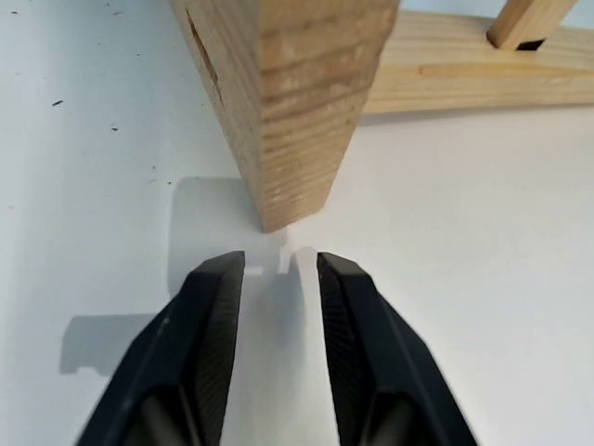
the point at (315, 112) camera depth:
6.6 cm
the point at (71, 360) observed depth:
9.3 cm
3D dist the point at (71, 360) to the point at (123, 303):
2.3 cm
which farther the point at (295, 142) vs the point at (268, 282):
The point at (268, 282)
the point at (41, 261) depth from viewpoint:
10.3 cm
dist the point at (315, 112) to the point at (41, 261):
11.1 cm
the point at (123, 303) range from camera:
10.2 cm
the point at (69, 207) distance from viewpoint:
11.2 cm
